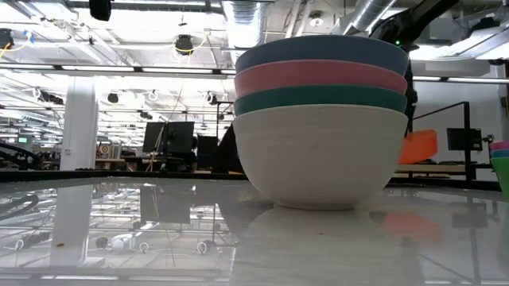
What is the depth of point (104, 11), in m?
0.422
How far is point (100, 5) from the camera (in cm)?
41.5
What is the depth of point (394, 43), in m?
0.626
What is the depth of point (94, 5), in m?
0.414
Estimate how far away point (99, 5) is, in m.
0.415
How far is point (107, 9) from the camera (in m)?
0.423
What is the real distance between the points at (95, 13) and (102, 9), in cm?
1.2
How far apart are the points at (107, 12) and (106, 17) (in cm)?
0.8
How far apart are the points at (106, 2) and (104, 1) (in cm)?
0.3
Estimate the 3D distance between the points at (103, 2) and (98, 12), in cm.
1.8
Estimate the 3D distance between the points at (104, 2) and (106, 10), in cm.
1.2
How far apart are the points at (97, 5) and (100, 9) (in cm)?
0.6
